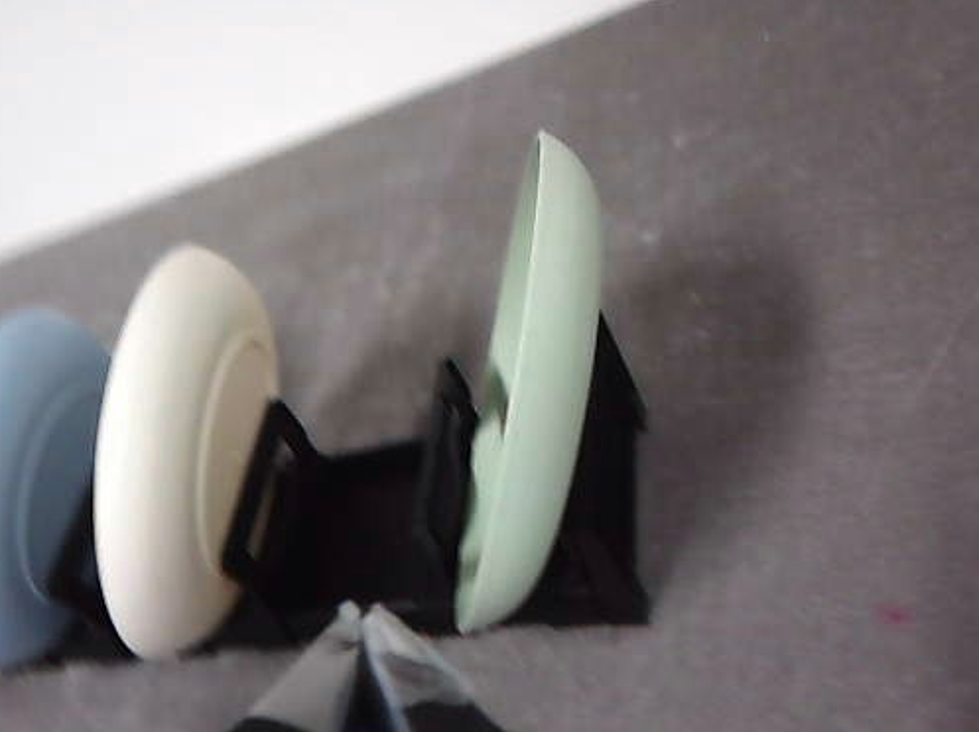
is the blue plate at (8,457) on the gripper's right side Nope
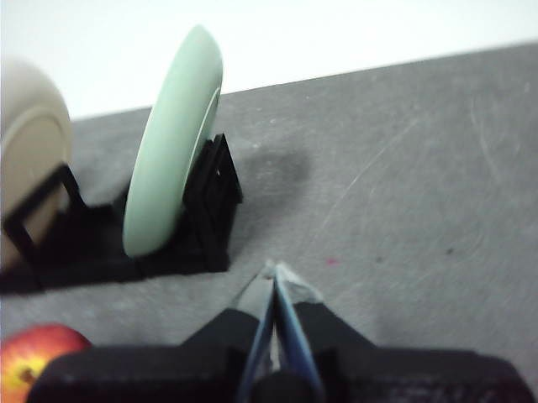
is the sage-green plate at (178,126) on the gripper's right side Nope
